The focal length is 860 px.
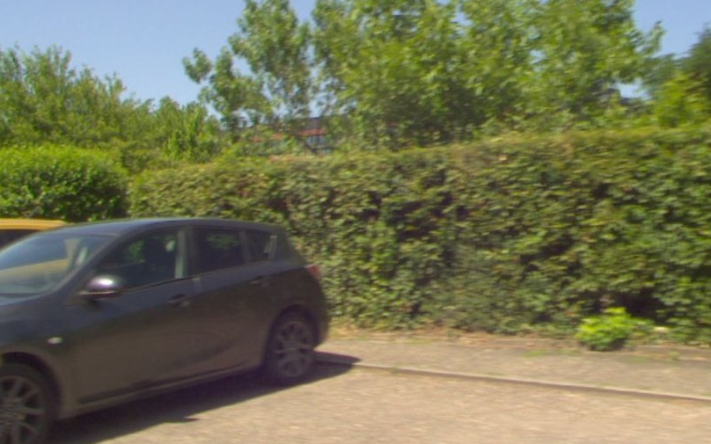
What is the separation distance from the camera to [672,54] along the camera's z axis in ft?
33.5

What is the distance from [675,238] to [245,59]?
287 inches

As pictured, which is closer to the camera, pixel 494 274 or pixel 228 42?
pixel 494 274

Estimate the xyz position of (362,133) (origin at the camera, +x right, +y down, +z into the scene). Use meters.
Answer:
(0.12, -1.19, 12.06)

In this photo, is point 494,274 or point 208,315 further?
point 494,274

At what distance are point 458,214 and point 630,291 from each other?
2.95 m

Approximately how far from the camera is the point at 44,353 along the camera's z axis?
5760 millimetres

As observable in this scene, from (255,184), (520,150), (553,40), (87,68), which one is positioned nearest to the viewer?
(520,150)

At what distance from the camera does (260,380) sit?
7.89 m

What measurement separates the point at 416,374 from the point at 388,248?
98.9 inches

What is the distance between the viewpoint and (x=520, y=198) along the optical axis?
29.3 ft

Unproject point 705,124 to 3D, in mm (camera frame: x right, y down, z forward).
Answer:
(3536, -951, 8490)

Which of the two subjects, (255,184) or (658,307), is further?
(255,184)

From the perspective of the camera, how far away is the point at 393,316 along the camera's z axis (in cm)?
1001

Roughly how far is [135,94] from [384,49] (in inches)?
509

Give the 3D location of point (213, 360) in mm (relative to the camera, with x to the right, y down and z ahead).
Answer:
(-1101, 1049, 6861)

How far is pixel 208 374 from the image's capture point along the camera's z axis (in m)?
6.85

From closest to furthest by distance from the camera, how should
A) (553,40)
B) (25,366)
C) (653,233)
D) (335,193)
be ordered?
(25,366) → (653,233) → (553,40) → (335,193)

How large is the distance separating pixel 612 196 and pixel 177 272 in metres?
4.26

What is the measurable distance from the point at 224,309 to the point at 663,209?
4.17m

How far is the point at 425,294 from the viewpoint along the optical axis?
9.92 metres

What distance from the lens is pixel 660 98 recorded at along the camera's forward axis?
8.95 meters

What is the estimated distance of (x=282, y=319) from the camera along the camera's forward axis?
7.48 meters
